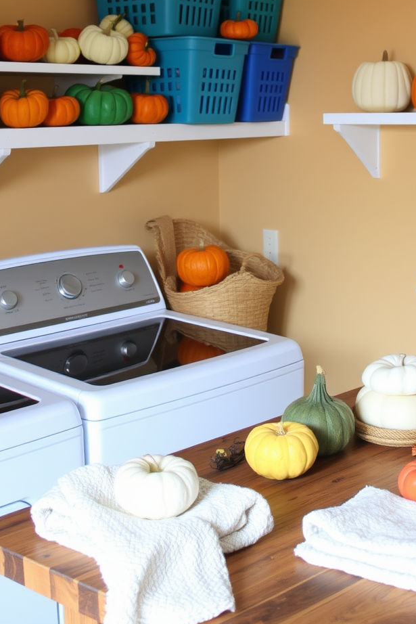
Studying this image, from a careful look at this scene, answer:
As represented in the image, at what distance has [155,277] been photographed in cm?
296

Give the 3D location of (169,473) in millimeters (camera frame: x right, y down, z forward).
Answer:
(-55, 230, 1308)

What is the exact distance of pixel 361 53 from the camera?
9.33 feet

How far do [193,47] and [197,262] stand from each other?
653 mm

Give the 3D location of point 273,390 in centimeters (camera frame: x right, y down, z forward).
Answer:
(17, 21, 241)

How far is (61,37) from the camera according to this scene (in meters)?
2.46

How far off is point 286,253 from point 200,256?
1.56 ft

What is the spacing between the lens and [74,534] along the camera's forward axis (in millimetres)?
1284

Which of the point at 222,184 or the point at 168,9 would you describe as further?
the point at 222,184

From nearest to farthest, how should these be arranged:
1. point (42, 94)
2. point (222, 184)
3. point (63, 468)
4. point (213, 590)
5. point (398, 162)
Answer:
point (213, 590) < point (63, 468) < point (42, 94) < point (398, 162) < point (222, 184)

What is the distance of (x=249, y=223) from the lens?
3280 mm

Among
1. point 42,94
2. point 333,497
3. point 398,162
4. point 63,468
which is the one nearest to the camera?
point 333,497

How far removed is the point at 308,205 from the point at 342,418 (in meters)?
1.60

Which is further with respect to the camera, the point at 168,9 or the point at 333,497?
the point at 168,9

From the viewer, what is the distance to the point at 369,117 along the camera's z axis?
2606 mm

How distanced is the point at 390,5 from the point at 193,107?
2.28 ft

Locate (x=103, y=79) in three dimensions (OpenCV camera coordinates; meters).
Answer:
(-0.30, -0.66, 2.56)

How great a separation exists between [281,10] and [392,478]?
6.61ft

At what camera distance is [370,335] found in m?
3.00

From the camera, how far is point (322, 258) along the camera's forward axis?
3.09m

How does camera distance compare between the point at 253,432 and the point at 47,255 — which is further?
the point at 47,255

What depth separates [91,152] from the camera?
2863 millimetres

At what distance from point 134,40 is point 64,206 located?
22.2 inches
